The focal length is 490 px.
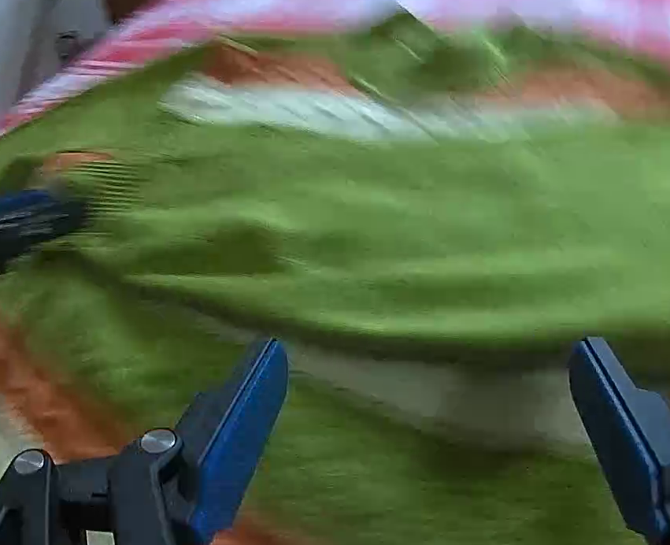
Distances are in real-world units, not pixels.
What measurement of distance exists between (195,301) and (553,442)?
0.434ft

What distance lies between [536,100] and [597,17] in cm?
14.0

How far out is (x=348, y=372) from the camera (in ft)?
0.489

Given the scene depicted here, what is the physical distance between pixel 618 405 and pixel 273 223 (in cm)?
14.5

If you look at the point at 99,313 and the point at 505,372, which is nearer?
the point at 505,372

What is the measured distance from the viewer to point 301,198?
213 millimetres

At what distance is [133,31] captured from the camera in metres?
0.481

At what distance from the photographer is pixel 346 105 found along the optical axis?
0.265m

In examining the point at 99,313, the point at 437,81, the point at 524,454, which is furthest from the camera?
the point at 437,81

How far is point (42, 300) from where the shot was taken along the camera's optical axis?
0.699 feet

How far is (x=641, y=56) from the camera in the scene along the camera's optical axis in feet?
0.689

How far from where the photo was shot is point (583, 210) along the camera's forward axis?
16.9cm

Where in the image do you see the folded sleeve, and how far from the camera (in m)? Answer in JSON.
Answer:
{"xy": [501, 241], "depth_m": 0.170}

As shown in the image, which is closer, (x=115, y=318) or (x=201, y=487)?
(x=201, y=487)

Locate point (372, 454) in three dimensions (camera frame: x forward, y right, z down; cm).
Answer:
(13.2, 0.9, 5.2)

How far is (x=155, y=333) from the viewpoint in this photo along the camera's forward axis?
0.178 meters

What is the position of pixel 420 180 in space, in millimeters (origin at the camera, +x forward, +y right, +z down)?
(205, 37, -40)

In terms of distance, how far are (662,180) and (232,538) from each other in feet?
0.662
